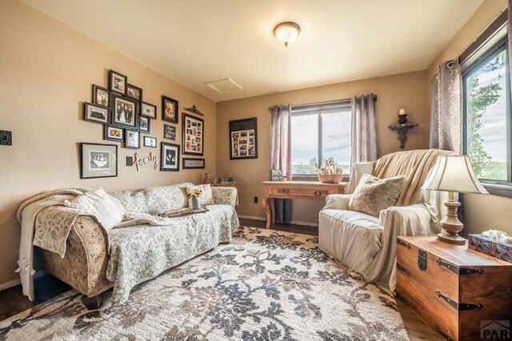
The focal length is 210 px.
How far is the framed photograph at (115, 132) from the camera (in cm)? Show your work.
Edge pixels: (103, 133), (124, 133)
True span ≈ 23.7 cm
Apparent span = 124 − 103 = 21 px
Depth = focal length × true span ÷ apparent span = 210 × 23.7 ÷ 21 = 237.0 cm
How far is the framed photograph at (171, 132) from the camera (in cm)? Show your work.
Edge pixels: (170, 125), (170, 139)
True span ≈ 22.1 cm
Apparent span = 139 − 125 = 14 px
Depth = focal length × true span ÷ apparent span = 210 × 22.1 ÷ 14 = 331.5 cm
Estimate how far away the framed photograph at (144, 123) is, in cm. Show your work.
Edge pixels: (144, 116), (144, 132)
True span ≈ 20.9 cm
Apparent span = 132 − 116 = 16 px
Depth = focal length × true span ÷ apparent span = 210 × 20.9 ÷ 16 = 274.3 cm
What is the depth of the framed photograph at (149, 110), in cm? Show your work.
Edge pixels: (141, 102), (156, 119)
True span ≈ 30.2 cm
Apparent span = √((156 − 141)² + (119 − 102)²) = 23 px
Depth = focal length × true span ÷ apparent span = 210 × 30.2 ÷ 23 = 275.7 cm
